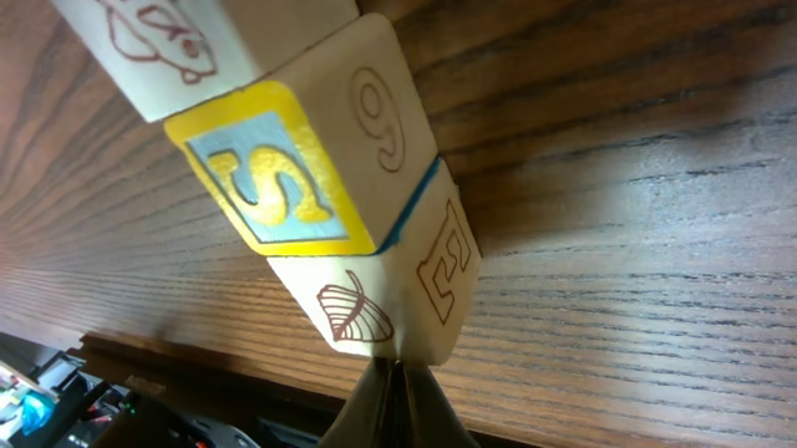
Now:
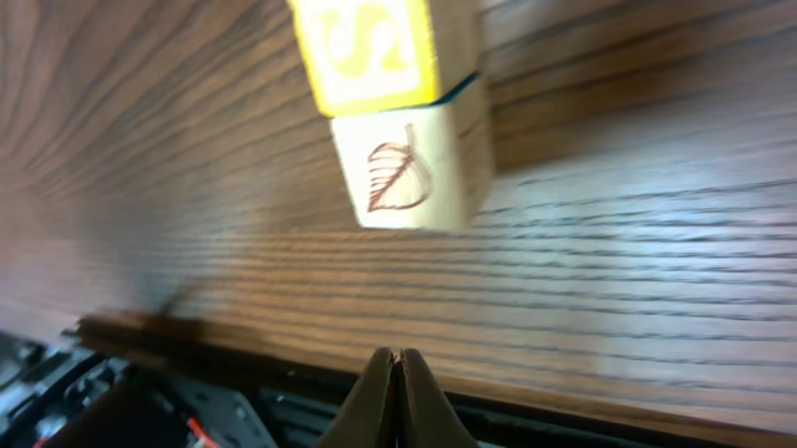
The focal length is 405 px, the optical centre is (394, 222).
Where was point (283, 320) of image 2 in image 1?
[271, 353]
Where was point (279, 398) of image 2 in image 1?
[278, 426]
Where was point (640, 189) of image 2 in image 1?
[650, 269]
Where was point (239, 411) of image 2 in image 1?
[241, 441]
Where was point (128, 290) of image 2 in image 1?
[118, 316]
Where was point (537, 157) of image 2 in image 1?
[520, 228]
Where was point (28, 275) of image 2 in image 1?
[23, 296]
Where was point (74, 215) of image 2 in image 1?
[44, 251]
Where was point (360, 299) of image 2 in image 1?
hidden
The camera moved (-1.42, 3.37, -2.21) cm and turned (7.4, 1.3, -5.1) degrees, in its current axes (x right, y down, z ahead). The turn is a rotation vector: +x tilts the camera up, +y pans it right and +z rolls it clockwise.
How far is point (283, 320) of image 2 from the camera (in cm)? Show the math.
In image 1: (271, 353)
Lens distortion: small
Corrected for the turn = (271, 353) rotated by (-7.4, -1.3, 5.1) degrees = (240, 402)
Parallax in y = 402 - 320 = 82 px
Pixels from centre = 402 - 222 = 180 px
Depth = (focal length * move down - pixels from centre * move ahead) / parallax = (405 * 3.37 - 180 * (-2.21)) / 82 = (1364.85 - (-397.8)) / 82 = 1762.65 / 82 = 21.5 cm
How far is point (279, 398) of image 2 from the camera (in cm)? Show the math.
In image 1: (278, 426)
Lens distortion: small
Corrected for the turn = (278, 426) rotated by (-7.4, -1.3, 5.1) degrees = (237, 485)
Parallax in y = 485 - 398 = 87 px
Pixels from centre = 485 - 222 = 263 px
Depth = (focal length * move down - pixels from centre * move ahead) / parallax = (405 * 3.37 - 263 * (-2.21)) / 87 = (1364.85 - (-581.23)) / 87 = 1946.08 / 87 = 22.4 cm
